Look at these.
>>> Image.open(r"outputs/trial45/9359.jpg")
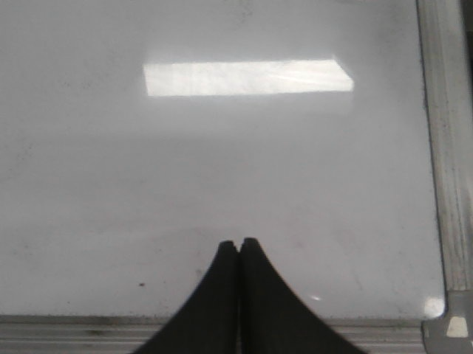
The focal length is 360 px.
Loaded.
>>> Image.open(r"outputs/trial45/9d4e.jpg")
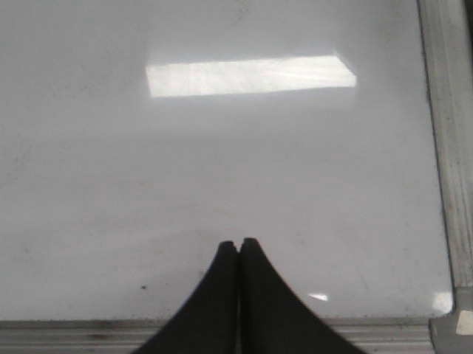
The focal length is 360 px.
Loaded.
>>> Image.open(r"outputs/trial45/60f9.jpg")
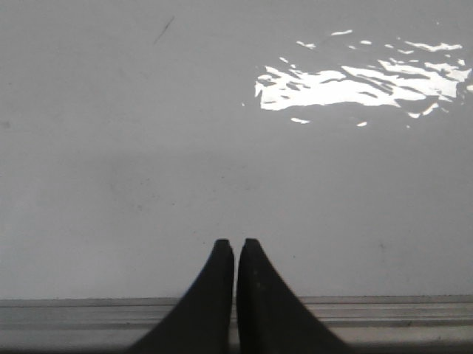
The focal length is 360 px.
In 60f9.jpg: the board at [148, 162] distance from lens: 180 mm
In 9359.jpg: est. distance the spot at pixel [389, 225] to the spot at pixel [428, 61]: 76 mm
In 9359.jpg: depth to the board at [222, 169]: 155 mm
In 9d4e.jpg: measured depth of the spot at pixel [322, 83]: 159 mm
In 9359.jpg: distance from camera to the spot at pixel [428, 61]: 163 mm
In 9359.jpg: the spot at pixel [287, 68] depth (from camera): 163 mm
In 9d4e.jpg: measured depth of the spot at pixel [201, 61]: 161 mm
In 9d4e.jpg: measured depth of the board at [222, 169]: 153 mm
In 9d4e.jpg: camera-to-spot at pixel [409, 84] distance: 159 mm
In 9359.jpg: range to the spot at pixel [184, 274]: 147 mm
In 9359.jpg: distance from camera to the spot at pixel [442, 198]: 153 mm
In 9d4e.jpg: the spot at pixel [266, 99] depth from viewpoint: 158 mm
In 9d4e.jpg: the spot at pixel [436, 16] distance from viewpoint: 162 mm
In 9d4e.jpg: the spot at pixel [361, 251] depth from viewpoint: 147 mm
